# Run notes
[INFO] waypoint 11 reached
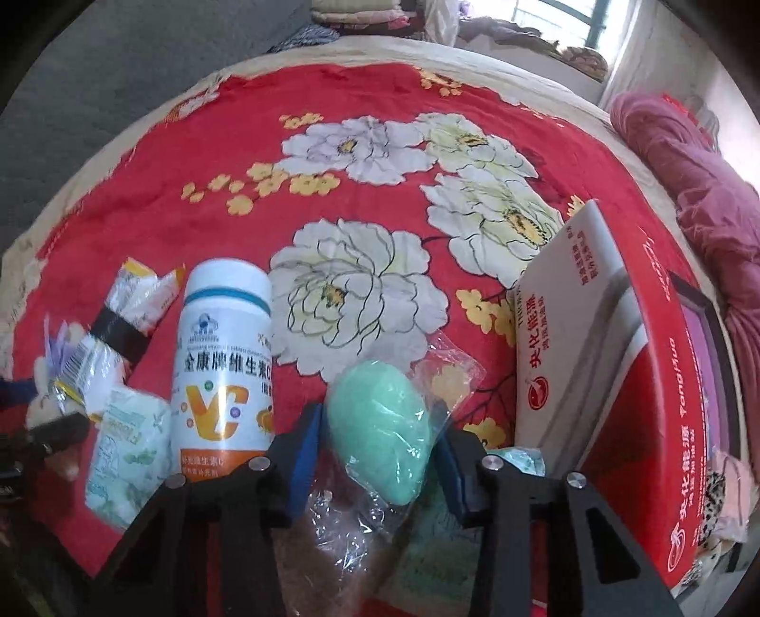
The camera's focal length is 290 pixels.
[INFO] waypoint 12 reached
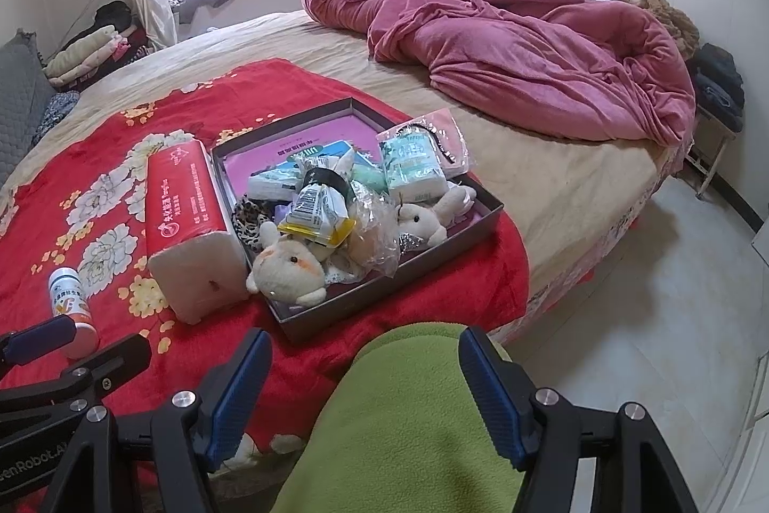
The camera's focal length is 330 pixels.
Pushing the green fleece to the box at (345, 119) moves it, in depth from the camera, farther
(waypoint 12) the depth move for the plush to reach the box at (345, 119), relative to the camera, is farther
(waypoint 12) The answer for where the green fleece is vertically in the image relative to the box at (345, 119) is down.
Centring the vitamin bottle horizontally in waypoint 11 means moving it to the right.
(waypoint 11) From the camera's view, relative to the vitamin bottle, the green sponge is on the right.
